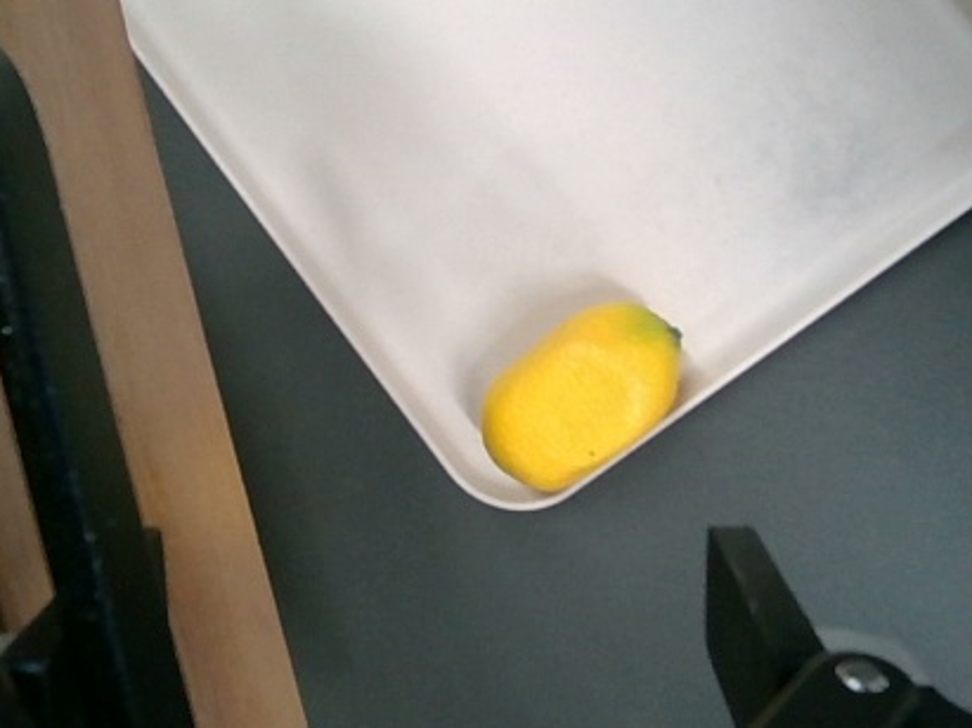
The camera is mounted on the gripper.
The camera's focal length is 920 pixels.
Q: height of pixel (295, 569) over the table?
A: 0 inches.
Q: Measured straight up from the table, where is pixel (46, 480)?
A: 11 inches.
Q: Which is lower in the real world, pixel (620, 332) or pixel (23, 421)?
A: Pixel (620, 332).
